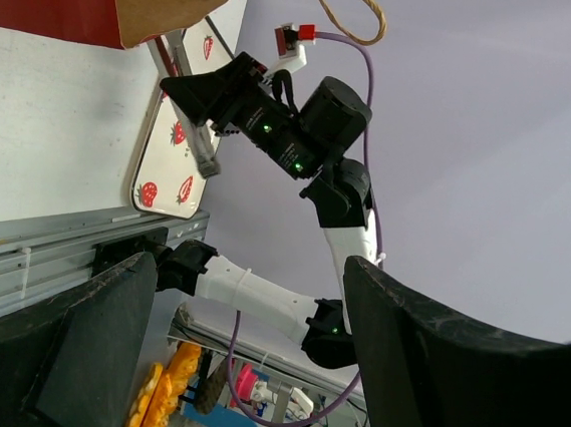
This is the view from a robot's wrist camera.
[INFO] the bag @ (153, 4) left/right from fingers (cm; positive means right): -5
[INFO] jaw tips to the bag forward along the approach axis (cm): 12
